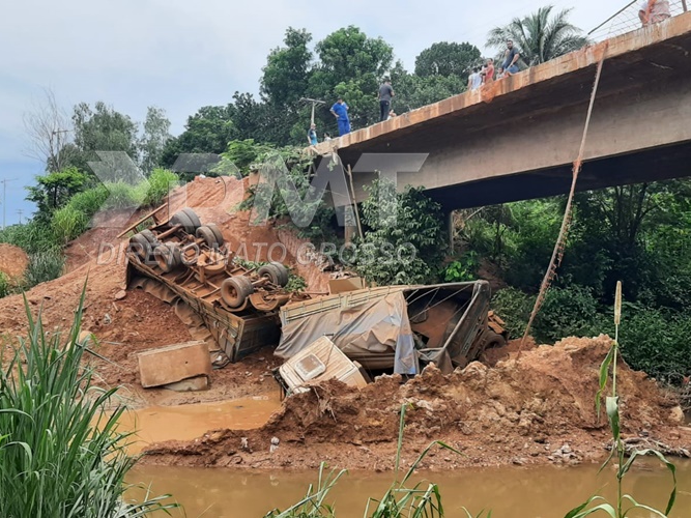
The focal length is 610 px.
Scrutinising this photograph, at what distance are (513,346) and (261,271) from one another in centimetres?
528

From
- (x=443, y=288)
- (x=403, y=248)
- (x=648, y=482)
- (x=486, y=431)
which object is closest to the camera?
(x=648, y=482)

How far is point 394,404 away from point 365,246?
26.7 ft

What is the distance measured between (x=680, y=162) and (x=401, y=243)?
6361 millimetres

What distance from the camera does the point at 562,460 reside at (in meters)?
6.82

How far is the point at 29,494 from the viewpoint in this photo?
255 centimetres

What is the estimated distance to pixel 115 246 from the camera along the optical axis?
19808mm

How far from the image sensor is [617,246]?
15887 millimetres

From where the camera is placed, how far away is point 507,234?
19.2 metres

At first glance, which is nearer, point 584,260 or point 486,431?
point 486,431

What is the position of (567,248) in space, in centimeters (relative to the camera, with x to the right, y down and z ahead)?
(601, -30, 1629)

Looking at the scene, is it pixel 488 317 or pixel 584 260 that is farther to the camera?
pixel 584 260

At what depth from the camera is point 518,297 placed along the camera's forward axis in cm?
1445

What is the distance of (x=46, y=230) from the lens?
2180 centimetres

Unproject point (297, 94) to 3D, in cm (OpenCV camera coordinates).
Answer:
(-269, -931, 3454)

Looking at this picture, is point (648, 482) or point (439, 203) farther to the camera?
point (439, 203)

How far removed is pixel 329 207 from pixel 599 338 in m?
9.59

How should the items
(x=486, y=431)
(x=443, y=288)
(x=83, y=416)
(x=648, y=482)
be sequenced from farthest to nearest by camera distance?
(x=443, y=288)
(x=486, y=431)
(x=648, y=482)
(x=83, y=416)

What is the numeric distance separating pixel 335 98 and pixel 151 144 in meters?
12.8

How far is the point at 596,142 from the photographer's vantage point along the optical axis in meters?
10.5

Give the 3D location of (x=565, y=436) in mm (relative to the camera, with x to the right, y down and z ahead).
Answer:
(2691, 2176, 7363)

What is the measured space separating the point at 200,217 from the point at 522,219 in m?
10.1

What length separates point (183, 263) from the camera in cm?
1256
